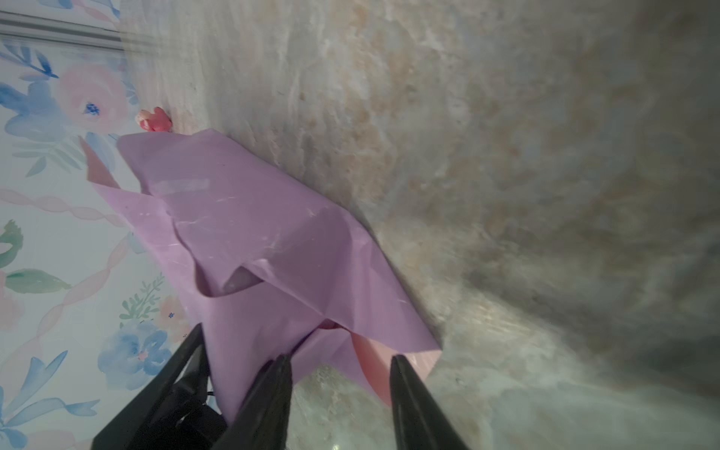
| the paper at (276,269) relative offset (hand frame) | left by 3 cm, then up by 2 cm, then forward by 3 cm |
